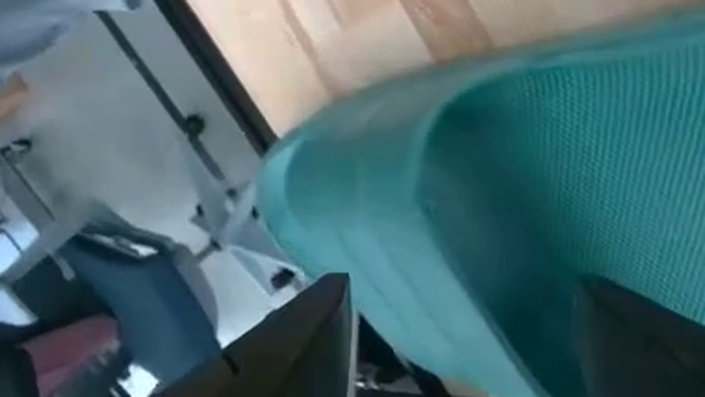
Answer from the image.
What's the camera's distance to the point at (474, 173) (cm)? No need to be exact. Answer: 15
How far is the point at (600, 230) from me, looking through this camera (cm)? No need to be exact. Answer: 14
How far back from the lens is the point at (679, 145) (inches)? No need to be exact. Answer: 5
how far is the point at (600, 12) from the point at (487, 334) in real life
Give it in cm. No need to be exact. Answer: 8
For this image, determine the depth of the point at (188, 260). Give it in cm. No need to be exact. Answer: 167
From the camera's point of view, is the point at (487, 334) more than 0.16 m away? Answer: no
